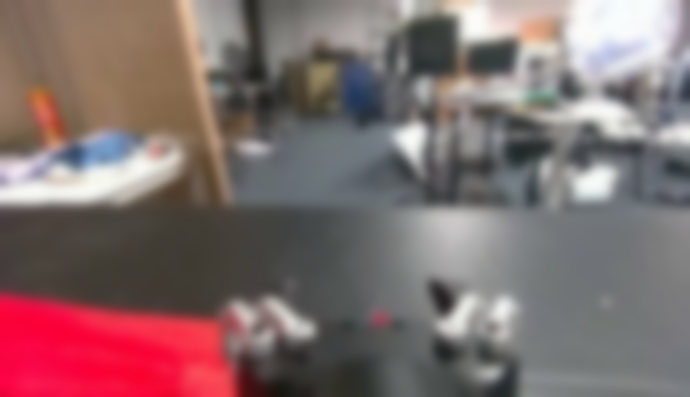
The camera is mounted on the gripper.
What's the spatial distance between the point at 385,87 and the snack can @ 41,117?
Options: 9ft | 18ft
18ft

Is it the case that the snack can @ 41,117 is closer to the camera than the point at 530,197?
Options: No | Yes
Yes

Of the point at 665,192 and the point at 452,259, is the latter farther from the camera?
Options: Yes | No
No

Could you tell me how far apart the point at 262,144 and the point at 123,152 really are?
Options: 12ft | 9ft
12ft

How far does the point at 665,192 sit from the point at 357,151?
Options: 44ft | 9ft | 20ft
9ft

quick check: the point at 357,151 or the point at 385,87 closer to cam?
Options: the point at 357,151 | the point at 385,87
the point at 357,151

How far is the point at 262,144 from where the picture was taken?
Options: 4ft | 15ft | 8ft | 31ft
15ft

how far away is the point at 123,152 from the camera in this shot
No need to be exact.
3ft

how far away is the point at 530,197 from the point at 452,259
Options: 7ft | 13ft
7ft

